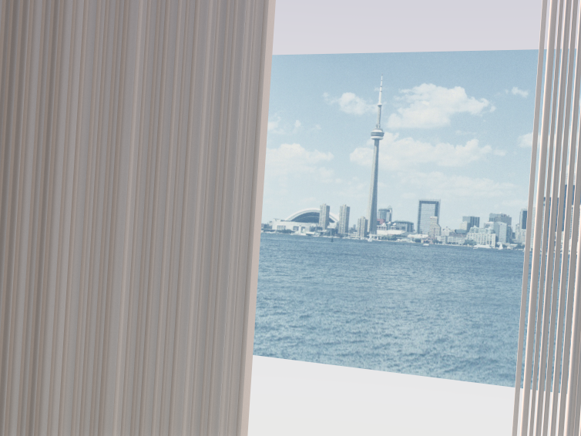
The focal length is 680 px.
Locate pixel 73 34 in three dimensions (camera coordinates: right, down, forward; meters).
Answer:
(-0.63, -0.54, 2.03)

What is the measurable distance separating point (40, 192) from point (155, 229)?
35 centimetres

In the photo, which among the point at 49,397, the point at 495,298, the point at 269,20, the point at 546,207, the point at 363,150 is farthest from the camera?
the point at 363,150

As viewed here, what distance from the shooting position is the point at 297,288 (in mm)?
32729

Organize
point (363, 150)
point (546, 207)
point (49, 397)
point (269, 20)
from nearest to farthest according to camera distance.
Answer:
point (49, 397) → point (269, 20) → point (546, 207) → point (363, 150)

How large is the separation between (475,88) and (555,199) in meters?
29.7

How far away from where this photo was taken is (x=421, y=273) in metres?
30.9

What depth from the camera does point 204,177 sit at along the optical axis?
6.98ft

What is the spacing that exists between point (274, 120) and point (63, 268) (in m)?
31.8

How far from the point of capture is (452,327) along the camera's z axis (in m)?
30.3

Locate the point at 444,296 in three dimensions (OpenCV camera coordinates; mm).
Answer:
(6943, 3550, 30488)

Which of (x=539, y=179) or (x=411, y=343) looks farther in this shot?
(x=411, y=343)

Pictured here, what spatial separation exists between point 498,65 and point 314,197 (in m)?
10.1

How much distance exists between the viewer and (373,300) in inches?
1241

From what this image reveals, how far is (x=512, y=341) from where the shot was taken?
96.7 feet

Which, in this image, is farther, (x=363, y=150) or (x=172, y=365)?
(x=363, y=150)

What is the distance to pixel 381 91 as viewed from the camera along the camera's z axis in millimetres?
31847

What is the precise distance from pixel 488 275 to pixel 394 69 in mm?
10322

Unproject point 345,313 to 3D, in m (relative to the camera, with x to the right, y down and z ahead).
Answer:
(2.59, 4.47, 31.90)

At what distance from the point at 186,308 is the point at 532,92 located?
99.1 feet

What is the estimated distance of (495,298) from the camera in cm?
2977

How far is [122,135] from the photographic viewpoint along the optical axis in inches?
81.2
